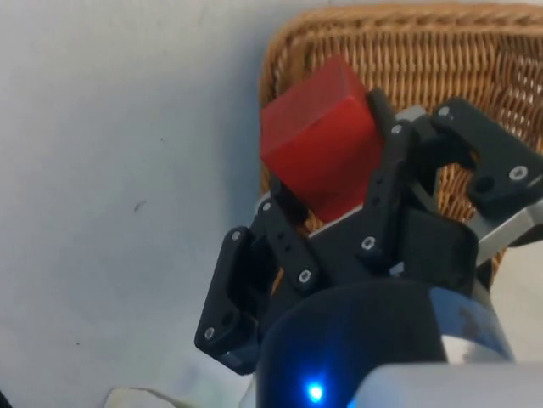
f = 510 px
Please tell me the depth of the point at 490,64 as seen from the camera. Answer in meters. About 0.349 m.
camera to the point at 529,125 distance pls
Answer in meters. About 0.342 m.
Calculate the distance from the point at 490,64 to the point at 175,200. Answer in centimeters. About 25.8 cm.
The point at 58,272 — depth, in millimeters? About 485 mm.
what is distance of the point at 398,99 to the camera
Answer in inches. About 14.1 in.
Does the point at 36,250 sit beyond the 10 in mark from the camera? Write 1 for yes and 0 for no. 1
